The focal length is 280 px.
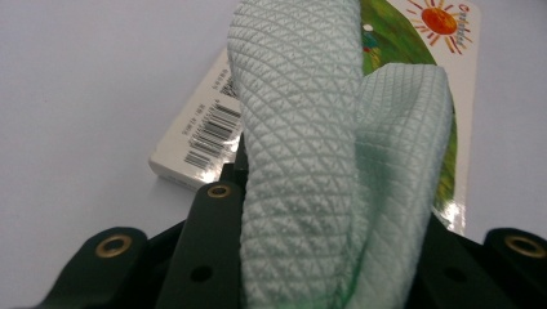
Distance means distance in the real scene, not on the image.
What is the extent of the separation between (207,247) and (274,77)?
0.042 metres

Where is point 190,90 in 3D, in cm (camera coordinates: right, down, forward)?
(-4.3, -3.3, 14.4)

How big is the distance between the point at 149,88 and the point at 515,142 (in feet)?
0.646

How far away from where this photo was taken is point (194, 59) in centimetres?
15.2

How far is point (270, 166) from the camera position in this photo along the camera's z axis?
63 mm

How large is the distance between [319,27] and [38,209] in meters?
0.128

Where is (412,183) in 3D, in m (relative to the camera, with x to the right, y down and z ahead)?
(0.030, 0.006, 0.061)

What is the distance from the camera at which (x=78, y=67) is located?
14.3 cm

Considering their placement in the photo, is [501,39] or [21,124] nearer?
[21,124]

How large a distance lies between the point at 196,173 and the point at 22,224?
73 mm

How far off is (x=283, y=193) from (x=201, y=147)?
64mm

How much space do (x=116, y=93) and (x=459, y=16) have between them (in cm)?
20.5

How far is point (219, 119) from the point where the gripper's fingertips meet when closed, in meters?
0.039

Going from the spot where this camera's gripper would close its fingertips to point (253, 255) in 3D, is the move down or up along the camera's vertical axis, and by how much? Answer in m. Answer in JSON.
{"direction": "down", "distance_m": 0.019}

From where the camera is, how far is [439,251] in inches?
2.37

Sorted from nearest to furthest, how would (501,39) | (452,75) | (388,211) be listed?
(388,211) < (452,75) < (501,39)

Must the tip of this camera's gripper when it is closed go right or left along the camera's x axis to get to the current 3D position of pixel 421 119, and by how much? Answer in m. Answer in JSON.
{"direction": "right", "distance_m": 0.026}

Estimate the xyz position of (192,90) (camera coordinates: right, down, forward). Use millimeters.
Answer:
(-42, -33, 144)

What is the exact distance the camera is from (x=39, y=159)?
0.400ft

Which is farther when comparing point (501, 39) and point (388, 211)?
point (501, 39)

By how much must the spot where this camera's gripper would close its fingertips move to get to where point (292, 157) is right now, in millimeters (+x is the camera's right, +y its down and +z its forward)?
(-6, -1, -50)

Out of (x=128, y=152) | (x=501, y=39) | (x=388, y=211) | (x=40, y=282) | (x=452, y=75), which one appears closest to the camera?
(x=388, y=211)

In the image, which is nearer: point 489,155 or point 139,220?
point 139,220

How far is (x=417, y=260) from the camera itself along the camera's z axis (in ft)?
0.188

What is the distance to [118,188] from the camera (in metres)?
0.120

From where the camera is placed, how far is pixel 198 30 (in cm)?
16.1

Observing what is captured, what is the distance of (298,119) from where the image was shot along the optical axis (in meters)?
0.064
